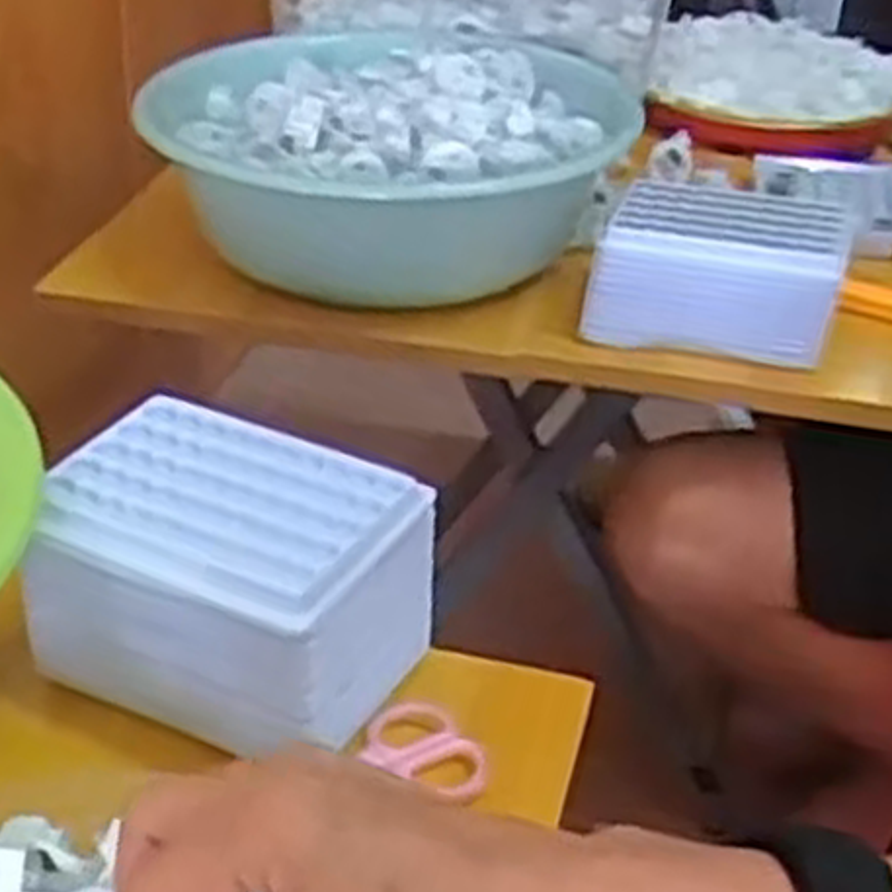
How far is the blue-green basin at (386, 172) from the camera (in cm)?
89.7
